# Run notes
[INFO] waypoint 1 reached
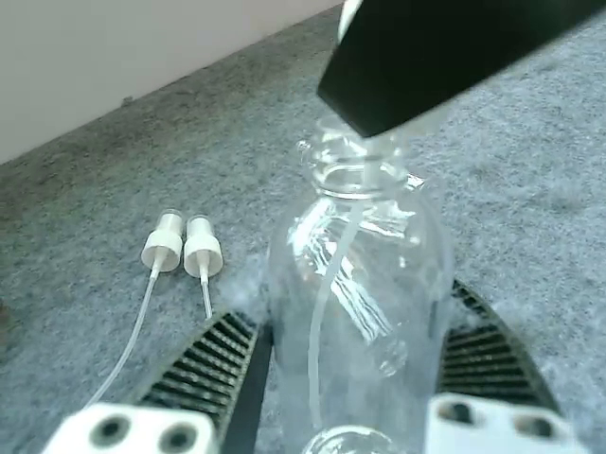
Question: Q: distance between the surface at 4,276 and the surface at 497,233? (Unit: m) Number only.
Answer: 0.320

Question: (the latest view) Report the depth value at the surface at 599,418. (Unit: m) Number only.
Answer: 0.176

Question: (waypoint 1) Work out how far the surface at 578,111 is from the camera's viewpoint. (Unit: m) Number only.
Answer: 0.334

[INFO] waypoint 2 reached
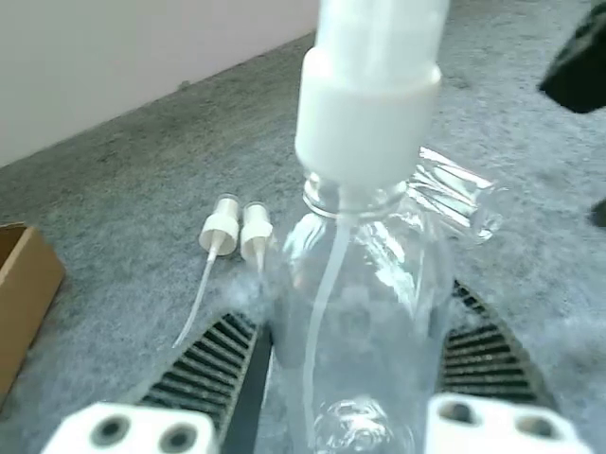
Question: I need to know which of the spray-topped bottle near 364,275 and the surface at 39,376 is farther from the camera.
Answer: surface at 39,376

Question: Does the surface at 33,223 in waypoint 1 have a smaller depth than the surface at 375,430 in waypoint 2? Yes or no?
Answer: no

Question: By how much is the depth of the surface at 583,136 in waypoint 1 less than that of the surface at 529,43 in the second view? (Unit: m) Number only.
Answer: 0.117

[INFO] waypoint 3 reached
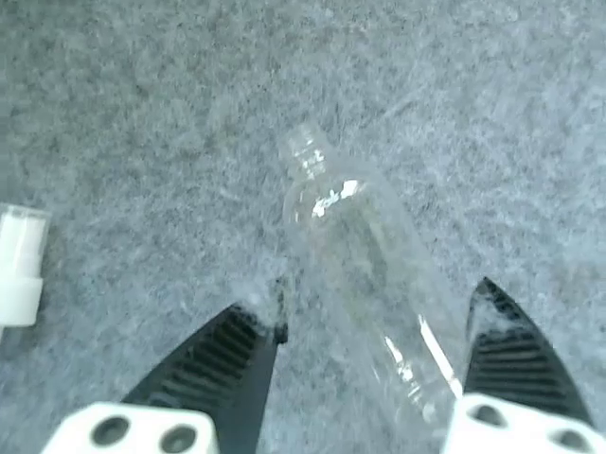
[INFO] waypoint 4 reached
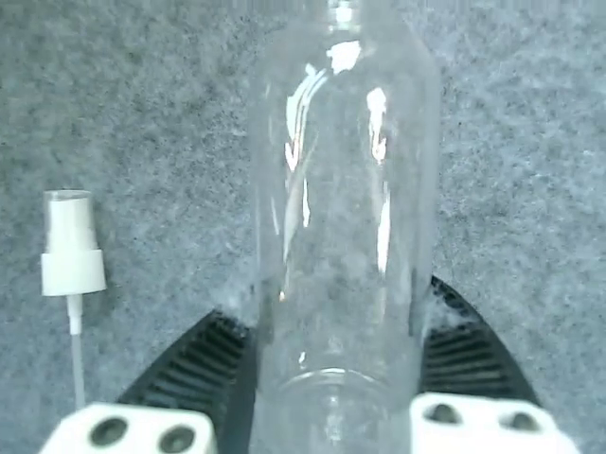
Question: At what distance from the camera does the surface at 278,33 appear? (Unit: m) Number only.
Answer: 0.168

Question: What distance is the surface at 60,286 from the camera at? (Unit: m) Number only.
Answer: 0.163

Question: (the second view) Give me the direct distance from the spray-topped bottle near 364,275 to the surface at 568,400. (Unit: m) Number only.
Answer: 0.154

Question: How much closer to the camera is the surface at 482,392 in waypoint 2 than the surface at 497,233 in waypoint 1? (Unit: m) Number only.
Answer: 0.176

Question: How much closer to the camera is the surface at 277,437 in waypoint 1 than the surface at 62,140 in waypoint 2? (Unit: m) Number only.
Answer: 0.223

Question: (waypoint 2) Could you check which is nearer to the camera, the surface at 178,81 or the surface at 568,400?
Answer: surface at 568,400

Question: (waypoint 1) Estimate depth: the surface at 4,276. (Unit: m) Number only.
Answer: 0.289

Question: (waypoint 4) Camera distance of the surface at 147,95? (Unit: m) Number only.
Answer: 0.175

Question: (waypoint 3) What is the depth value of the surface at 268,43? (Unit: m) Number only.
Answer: 0.173

